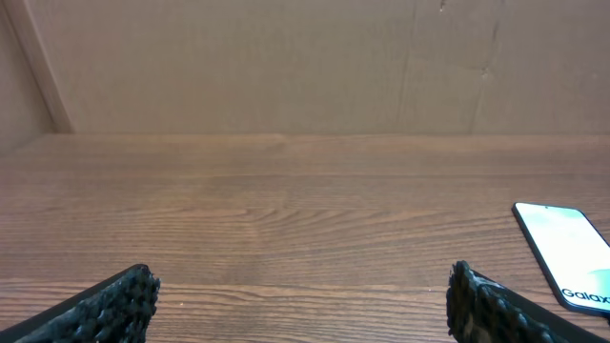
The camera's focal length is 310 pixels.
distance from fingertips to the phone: 366 mm
